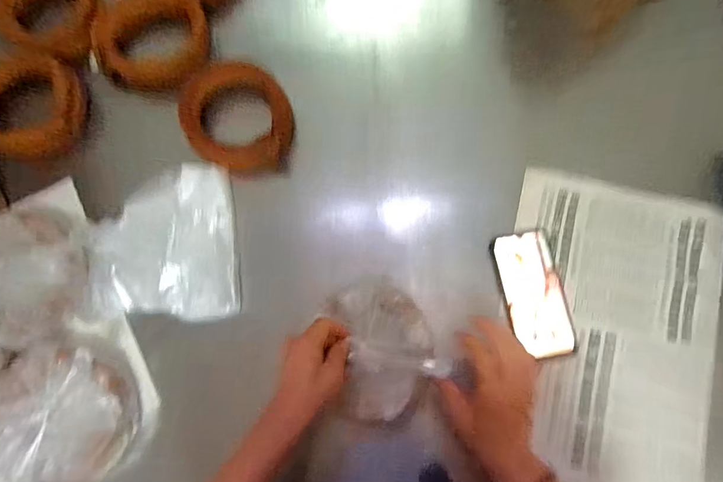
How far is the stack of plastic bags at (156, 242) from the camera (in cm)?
54.9
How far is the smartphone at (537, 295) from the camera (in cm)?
53.2
